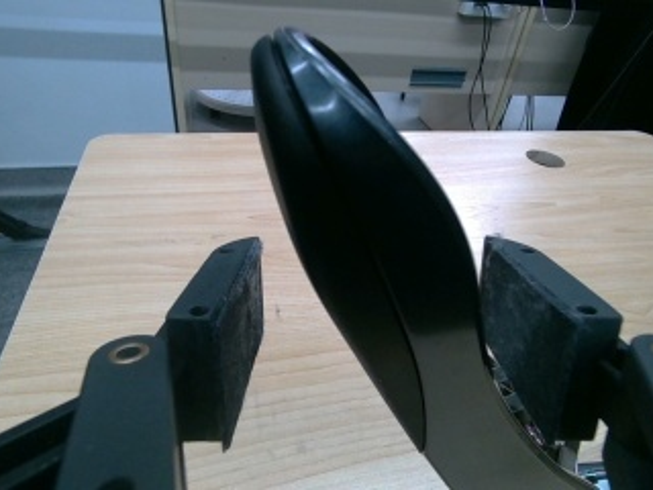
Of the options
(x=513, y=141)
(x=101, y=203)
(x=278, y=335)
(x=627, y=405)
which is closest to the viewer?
(x=627, y=405)

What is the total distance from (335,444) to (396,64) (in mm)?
1518

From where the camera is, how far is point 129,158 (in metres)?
0.463

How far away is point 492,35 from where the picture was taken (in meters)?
1.499

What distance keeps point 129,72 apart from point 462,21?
3.481 feet

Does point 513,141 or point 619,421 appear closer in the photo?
point 619,421

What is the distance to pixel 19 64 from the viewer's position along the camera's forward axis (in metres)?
1.194

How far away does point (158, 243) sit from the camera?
0.359 m

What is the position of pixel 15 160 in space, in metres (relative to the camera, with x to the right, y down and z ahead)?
(-0.949, -0.259, 1.343)

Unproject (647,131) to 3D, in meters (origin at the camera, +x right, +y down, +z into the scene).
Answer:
(1.032, -0.364, 1.406)

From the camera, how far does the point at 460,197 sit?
46.9cm

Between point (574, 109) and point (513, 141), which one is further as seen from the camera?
point (574, 109)

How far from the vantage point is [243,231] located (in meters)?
0.383

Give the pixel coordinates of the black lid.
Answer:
(354, 223)

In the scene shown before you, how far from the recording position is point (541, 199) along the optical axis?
485mm

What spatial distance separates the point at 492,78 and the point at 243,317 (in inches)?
68.85

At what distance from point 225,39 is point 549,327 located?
4.871 ft

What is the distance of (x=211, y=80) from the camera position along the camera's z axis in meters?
1.440
